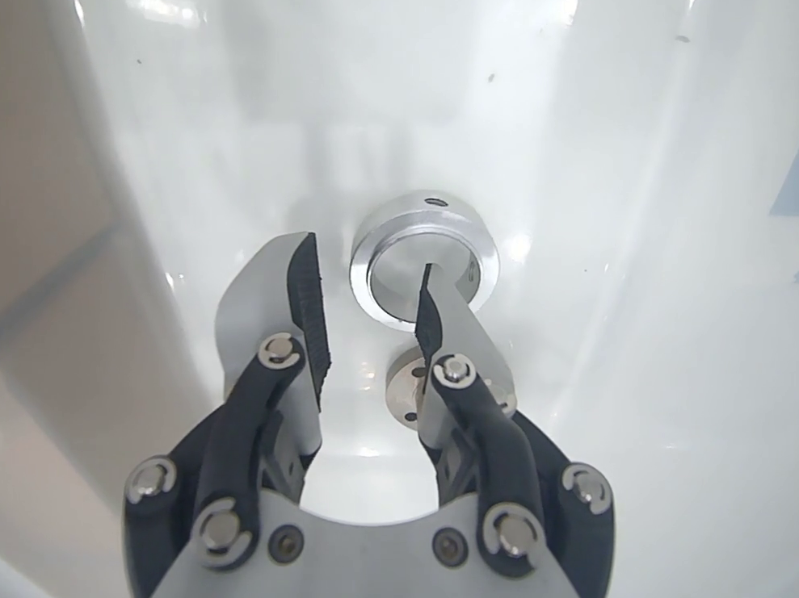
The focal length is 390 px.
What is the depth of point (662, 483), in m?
0.22
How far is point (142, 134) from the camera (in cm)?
11.7
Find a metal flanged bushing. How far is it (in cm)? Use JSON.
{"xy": [418, 230], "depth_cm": 12.2}
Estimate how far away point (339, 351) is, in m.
0.17
